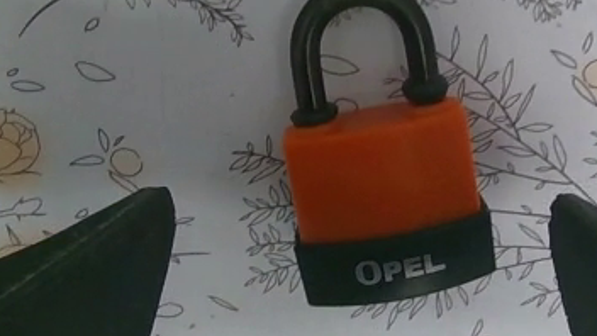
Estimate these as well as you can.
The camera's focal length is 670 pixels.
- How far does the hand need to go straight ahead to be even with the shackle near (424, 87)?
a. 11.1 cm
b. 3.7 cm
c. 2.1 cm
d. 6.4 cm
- c
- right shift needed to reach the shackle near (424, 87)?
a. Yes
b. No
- a
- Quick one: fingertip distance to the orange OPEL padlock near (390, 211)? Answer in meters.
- 0.007 m
